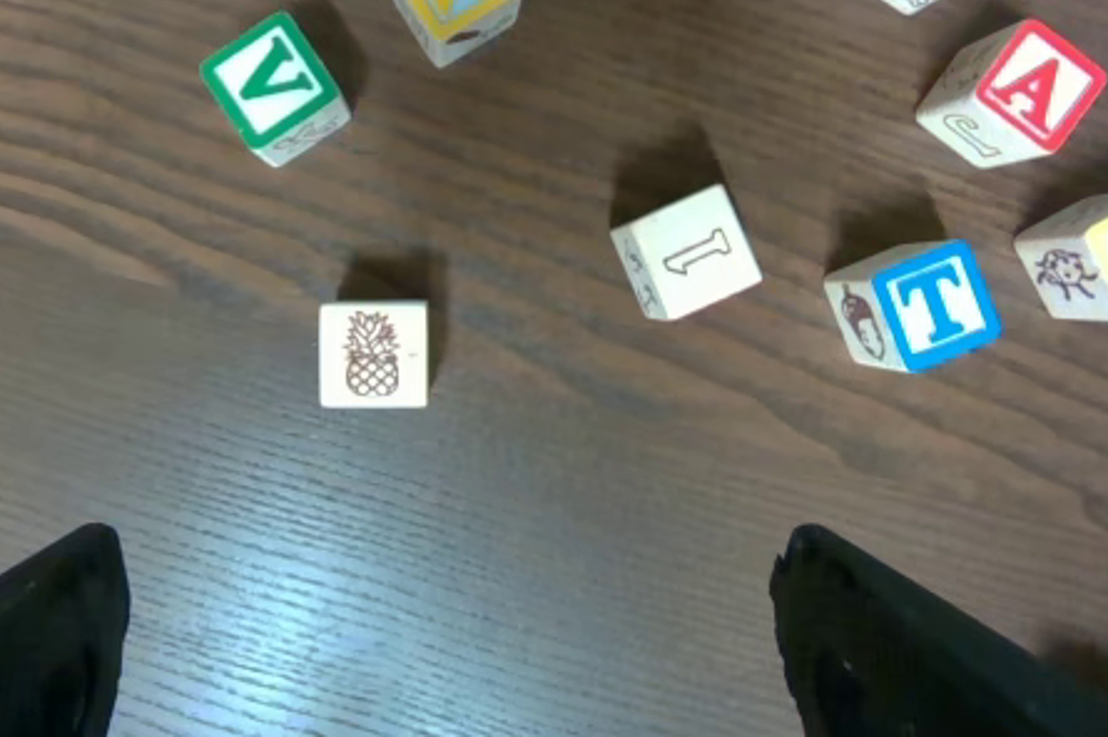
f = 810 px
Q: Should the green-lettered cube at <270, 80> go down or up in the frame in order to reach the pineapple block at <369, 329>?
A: down
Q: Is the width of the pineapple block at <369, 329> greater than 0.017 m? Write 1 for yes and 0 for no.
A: 1
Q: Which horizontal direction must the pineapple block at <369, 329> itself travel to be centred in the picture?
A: right
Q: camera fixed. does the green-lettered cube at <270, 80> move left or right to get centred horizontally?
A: right
